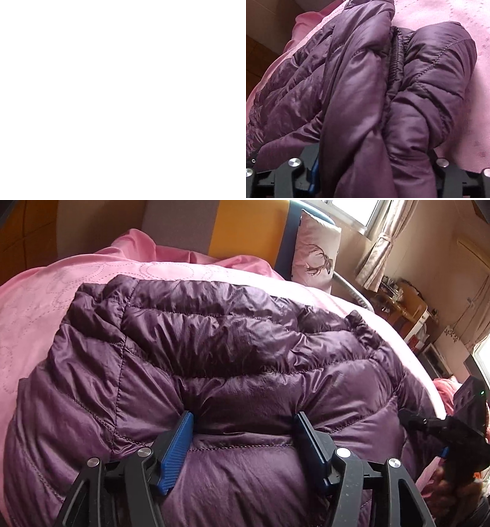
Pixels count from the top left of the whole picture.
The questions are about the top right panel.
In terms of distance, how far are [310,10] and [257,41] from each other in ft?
3.149

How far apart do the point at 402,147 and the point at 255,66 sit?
1.787 m

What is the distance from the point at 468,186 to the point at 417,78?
0.066 metres

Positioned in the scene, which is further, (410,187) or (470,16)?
(470,16)

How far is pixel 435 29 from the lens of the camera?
0.106 meters

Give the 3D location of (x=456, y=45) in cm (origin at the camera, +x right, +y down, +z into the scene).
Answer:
(5.8, -3.5, 9.5)

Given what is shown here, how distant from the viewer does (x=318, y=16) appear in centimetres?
95.2

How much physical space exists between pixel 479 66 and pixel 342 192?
0.507 ft

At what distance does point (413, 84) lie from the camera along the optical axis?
93mm

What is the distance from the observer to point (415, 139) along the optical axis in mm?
77

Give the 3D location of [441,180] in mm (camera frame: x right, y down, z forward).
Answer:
(38, 42, 73)

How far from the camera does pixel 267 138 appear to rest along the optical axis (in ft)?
0.720

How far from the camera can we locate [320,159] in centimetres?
8.5

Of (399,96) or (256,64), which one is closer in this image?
(399,96)

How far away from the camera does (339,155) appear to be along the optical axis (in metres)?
0.078

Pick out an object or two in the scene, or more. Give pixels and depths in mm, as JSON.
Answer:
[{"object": "jacket", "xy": [367, 98], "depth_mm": 85}]

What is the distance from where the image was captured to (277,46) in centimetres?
159.3
